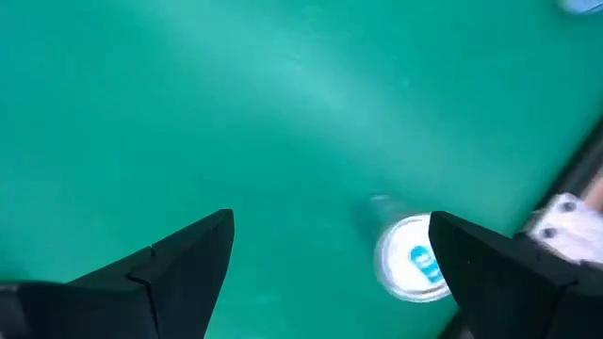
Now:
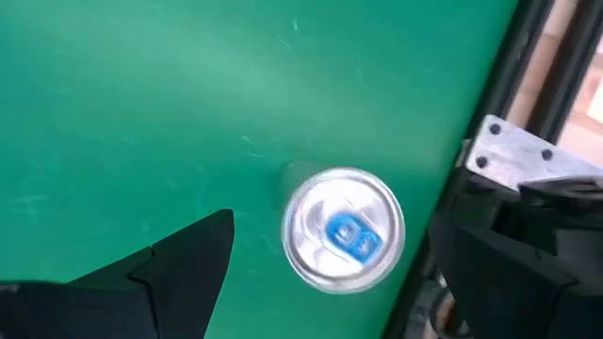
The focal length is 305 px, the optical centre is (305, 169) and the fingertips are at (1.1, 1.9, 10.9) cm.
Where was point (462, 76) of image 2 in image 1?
[545, 154]
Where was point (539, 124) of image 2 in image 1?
out of view
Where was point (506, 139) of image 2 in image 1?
[579, 218]
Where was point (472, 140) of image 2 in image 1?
[542, 213]
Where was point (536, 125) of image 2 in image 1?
out of view
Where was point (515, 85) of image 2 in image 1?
[599, 171]
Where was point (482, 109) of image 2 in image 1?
[560, 187]
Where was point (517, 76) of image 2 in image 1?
[601, 166]
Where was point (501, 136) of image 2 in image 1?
[575, 214]
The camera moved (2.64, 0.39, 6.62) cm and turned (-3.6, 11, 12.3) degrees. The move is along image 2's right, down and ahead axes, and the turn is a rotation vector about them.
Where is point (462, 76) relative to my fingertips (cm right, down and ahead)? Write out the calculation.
Same point in image 1: (545, 154)
Lens distortion: small
Without the rotation = (545, 154) rotated by (3.6, -11, -12.3) degrees = (454, 98)
Parallax in y = 98 - 76 = 22 px
Pixels from centre = 98 - 169 = -71 px
Depth = (focal length · move down - pixels from centre · move ahead) / parallax = (305 · 0.39 - (-71) · 6.62) / 22 = (118.95 - (-470.02)) / 22 = 588.97 / 22 = 26.8 cm
Right of the camera ≈ 13.9 cm
Down from the camera ≈ -8.3 cm
From the fingertips = (right, down, depth) - fingertips = (13.9, -8.3, 26.8) - (1.1, 1.9, 10.9) = (12.8, -10.2, 15.9) cm
Between the fingers? no
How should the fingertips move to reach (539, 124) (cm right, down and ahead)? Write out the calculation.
Same point in image 1: out of view, so can't triangulate
Depth ≈ 27.3 cm
Right of the camera ≈ 21.3 cm
Down from the camera ≈ -4.1 cm
From the fingertips = (right, down, depth) - fingertips = (21.3, -4.1, 27.3) - (1.1, 1.9, 10.9) = (20.2, -6.0, 16.4) cm
Between the fingers? no
